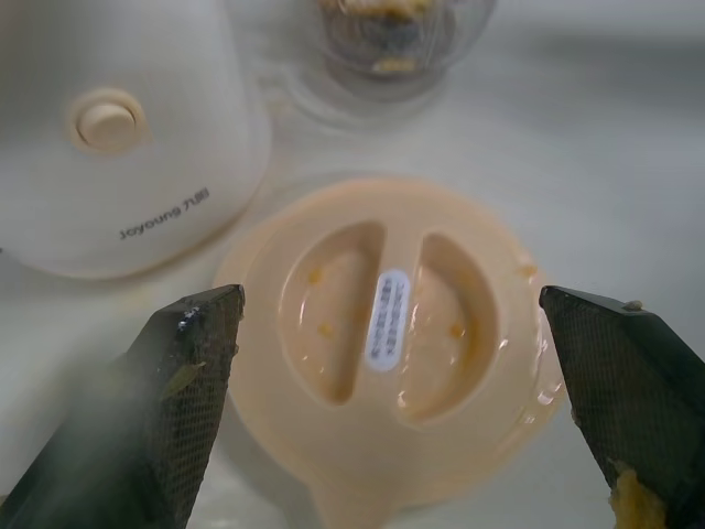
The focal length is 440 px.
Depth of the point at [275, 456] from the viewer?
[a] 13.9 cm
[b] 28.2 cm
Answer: [a]
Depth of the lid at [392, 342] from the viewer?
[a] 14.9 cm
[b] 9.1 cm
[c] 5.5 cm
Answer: [a]
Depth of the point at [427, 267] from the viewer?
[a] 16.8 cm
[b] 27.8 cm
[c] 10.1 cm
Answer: [a]
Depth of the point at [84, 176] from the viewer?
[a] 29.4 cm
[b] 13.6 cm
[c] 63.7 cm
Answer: [b]
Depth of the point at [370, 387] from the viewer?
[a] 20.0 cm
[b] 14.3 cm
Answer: [b]
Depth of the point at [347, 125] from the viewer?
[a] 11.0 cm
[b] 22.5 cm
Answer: [b]
